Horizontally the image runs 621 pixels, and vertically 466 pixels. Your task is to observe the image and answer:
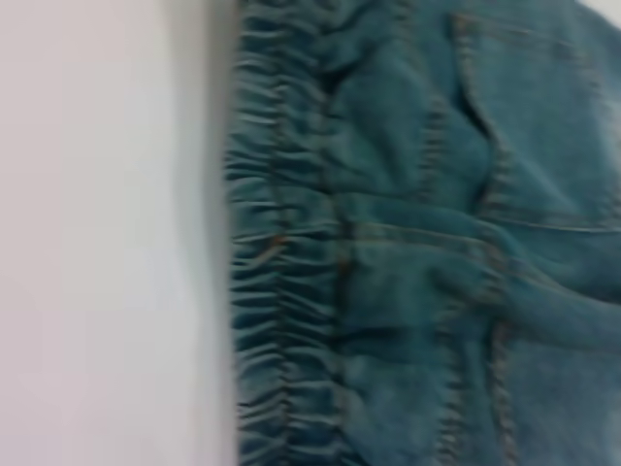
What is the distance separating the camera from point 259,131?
0.226m

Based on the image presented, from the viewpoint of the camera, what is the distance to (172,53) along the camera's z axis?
0.222 metres

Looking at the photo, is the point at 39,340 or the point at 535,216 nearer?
the point at 39,340

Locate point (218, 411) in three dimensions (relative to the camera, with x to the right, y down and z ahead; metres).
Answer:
(-0.029, 0.061, 0.206)

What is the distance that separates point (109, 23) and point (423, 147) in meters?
0.138

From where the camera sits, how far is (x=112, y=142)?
0.203 m

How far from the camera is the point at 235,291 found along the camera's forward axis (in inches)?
8.43

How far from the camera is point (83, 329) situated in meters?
0.187

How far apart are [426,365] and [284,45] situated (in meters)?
0.143

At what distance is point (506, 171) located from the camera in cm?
29.6

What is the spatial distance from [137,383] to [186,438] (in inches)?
0.99

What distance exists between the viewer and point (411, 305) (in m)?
0.245

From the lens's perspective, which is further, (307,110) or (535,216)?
(535,216)

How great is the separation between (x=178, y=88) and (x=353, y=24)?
0.085m

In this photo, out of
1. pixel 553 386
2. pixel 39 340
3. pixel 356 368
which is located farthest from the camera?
pixel 553 386

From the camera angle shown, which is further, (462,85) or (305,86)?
(462,85)

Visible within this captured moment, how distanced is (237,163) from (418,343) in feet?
0.349

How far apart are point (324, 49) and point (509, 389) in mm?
176

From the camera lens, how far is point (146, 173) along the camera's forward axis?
0.207 metres

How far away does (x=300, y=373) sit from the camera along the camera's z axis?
21.7 centimetres

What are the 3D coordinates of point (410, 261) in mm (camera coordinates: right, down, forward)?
(45, 11, 246)

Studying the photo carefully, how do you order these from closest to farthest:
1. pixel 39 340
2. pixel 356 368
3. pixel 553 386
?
1. pixel 39 340
2. pixel 356 368
3. pixel 553 386

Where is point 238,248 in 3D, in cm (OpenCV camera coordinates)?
(-2.4, 0.4, 21.6)
